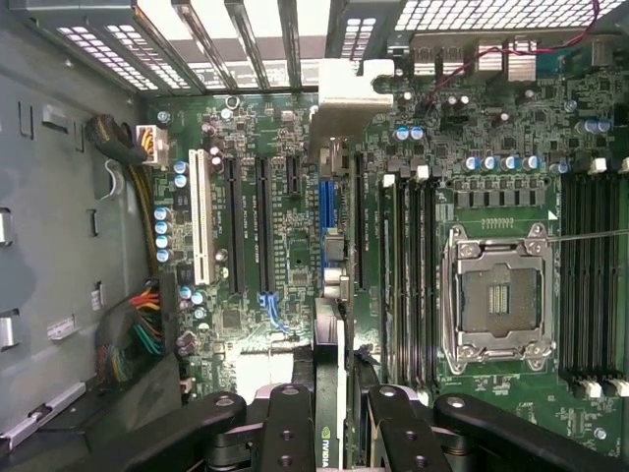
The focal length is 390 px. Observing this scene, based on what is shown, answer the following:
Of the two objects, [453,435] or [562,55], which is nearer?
[453,435]

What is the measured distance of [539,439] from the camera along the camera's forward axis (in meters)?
0.08

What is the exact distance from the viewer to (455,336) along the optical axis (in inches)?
10.33

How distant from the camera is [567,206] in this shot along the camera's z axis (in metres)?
0.26

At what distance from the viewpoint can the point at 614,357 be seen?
264mm

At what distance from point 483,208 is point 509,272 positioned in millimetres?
47

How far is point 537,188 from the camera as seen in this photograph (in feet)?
0.85

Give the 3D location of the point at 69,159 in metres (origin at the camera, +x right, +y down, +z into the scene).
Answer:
(-0.117, -0.038, 0.183)

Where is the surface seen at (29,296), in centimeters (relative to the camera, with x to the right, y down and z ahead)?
(-11.4, 2.3, 15.4)

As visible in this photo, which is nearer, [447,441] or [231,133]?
[447,441]

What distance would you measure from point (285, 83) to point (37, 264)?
0.550 feet

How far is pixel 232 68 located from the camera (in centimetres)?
21.5

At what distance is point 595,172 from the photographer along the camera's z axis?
245 millimetres

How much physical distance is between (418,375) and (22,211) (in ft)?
0.79

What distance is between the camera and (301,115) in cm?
25.5

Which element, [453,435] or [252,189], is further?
[252,189]

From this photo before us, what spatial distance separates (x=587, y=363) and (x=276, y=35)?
0.942 ft

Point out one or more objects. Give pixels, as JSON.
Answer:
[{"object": "gpu", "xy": [332, 392]}]
